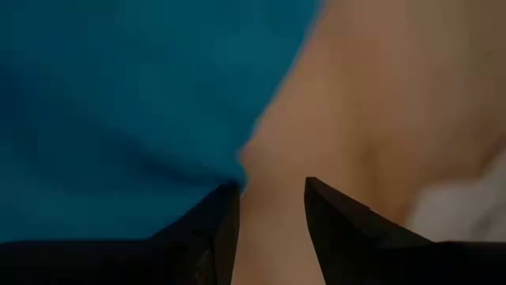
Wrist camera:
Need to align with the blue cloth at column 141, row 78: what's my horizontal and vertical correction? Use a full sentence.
The in-plane displacement between the gripper axis and the blue cloth at column 141, row 78 amounts to 59 mm to the left and 45 mm up.
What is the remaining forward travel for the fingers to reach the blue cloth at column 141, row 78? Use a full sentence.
The blue cloth at column 141, row 78 lies ahead of the gripper tips, along the gripper axis, by 15 mm.
